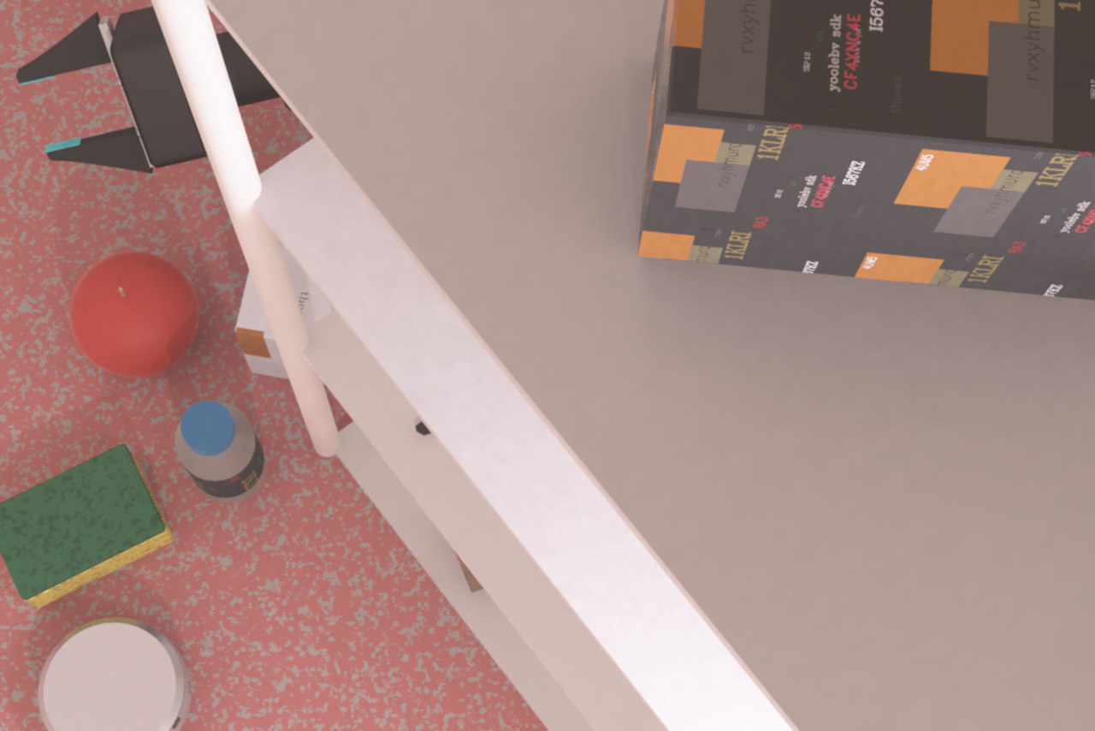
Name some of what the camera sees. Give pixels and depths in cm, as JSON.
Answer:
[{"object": "sponge", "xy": [79, 526], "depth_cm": 110.5}]

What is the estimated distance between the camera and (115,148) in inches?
44.13

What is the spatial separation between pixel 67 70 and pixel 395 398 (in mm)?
313

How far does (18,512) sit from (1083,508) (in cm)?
74.7

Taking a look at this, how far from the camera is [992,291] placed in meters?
0.549

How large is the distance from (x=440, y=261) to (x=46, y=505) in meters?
0.633

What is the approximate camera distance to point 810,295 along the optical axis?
547 mm

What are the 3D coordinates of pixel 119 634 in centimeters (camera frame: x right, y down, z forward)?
(-25.2, 15.9, 108.7)

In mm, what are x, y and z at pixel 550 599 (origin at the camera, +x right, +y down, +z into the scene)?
(2, 117, 924)

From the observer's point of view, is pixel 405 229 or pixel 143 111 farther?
pixel 143 111

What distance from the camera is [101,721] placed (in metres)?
1.071

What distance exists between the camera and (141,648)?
1084mm

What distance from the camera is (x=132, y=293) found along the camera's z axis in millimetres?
1111

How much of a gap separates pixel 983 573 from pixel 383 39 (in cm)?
24.0

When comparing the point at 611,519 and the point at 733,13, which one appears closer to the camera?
the point at 733,13

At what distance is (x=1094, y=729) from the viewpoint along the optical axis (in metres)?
0.510

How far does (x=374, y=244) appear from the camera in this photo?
763mm

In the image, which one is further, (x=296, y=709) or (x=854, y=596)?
(x=296, y=709)
